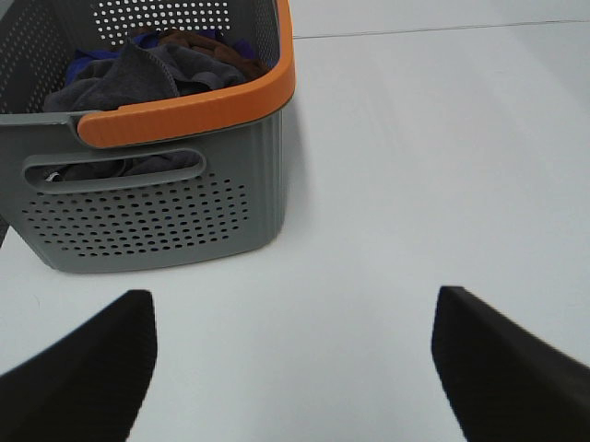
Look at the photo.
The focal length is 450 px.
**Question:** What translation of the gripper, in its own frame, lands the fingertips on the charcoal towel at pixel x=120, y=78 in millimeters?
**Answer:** left: 158 millimeters, up: 27 millimeters and forward: 346 millimeters

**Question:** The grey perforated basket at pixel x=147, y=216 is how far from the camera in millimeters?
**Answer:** 362 millimeters

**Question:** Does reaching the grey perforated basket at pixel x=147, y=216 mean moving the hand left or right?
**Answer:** left

